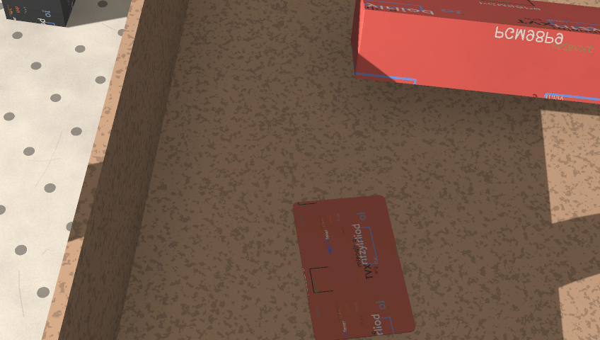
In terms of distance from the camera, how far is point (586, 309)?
0.488 m

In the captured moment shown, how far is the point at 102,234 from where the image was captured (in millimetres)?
395

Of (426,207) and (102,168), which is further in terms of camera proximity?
(426,207)

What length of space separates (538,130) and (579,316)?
0.415ft

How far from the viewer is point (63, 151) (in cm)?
52.7

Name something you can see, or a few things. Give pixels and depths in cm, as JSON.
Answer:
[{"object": "card", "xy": [352, 268], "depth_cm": 49.1}]

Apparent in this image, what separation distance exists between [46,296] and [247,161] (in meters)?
0.137

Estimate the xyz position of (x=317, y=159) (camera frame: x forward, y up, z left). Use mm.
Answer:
(533, 6, -10)

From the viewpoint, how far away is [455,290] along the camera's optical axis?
48.9cm

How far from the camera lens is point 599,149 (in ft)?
1.814

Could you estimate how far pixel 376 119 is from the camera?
55.4cm

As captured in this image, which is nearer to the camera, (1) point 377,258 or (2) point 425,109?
(1) point 377,258

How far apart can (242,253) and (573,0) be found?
0.307m

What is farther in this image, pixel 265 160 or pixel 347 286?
pixel 265 160

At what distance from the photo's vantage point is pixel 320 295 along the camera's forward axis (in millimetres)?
481

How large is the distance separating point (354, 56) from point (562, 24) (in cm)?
11.8

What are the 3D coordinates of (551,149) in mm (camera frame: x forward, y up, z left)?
(550, 12, -153)

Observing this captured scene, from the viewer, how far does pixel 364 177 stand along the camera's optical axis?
20.79 inches
